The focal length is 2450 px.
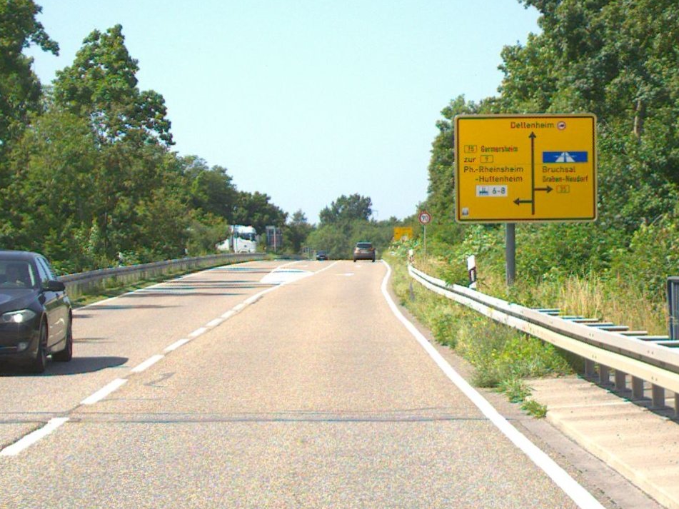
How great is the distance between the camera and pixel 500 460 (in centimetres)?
1653

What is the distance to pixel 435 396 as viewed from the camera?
2355cm

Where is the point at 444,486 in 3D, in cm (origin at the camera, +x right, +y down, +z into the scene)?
(64, 139, 1480)

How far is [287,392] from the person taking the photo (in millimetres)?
24330

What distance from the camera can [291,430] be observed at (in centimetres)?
1927

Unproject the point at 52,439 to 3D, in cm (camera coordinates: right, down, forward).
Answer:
(-212, 136, 1812)

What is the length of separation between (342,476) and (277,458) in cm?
135

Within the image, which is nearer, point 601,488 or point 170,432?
point 601,488

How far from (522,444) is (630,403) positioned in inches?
131

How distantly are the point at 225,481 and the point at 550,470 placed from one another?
7.31ft

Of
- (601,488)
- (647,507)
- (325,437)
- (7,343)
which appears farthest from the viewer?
(7,343)

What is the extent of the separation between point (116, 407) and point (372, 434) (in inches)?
150

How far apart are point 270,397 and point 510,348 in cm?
631

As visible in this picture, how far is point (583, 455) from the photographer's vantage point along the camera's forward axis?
17.0 m

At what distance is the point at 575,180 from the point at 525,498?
142 ft

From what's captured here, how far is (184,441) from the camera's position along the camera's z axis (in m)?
18.3

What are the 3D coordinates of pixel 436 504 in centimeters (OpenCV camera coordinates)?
(55, 141, 1384)

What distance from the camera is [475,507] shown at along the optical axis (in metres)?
13.6

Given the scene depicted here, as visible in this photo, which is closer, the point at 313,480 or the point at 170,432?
the point at 313,480

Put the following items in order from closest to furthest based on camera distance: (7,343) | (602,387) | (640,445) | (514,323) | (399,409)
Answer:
1. (640,445)
2. (399,409)
3. (602,387)
4. (7,343)
5. (514,323)

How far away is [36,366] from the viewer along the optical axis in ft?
94.9

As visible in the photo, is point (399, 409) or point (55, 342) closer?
point (399, 409)

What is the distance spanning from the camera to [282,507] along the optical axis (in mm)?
13516
